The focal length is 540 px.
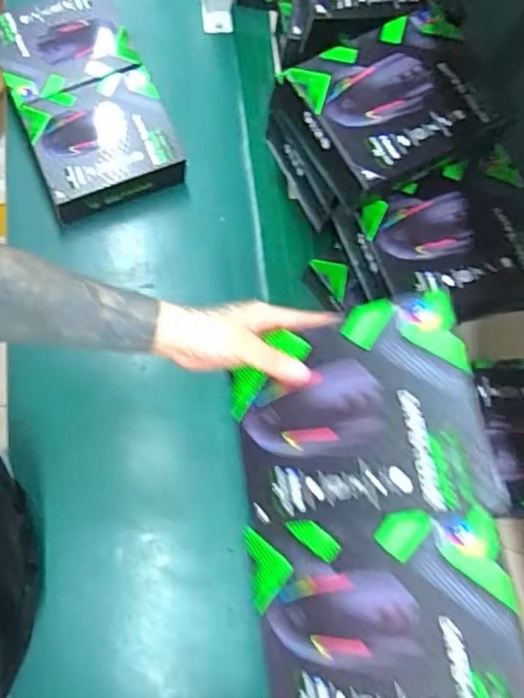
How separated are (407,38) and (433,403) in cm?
41.9

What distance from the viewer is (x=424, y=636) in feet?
1.322

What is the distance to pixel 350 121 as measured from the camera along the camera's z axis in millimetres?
573

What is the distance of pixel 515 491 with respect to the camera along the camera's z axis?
24.04 inches

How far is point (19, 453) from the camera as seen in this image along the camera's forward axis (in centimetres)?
64.0

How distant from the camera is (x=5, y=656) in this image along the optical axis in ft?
1.337

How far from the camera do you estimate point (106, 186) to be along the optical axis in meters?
0.663

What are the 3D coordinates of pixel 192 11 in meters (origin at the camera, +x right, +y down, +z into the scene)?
(-0.118, -0.507, 0.812)

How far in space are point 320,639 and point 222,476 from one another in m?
0.270

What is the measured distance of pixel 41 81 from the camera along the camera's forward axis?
2.232ft

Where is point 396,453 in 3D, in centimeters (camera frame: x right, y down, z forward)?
(9.0, 7.8, 42.3)

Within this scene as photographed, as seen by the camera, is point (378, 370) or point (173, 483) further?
point (173, 483)

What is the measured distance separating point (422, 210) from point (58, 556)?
1.854 ft

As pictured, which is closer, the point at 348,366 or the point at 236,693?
the point at 348,366

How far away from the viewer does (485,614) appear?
1.276ft

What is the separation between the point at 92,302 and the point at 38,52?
1.572 ft

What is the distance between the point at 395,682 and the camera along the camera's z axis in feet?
1.333

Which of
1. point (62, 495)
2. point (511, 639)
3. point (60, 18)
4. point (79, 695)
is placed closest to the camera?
point (511, 639)

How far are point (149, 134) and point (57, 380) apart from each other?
1.131 ft

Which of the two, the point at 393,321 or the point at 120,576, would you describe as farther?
the point at 120,576

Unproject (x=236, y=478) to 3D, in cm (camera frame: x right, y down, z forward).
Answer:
(-4.3, 16.2, 67.0)

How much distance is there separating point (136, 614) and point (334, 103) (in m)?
0.592

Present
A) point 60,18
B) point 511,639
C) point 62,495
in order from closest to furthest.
point 511,639 < point 62,495 < point 60,18
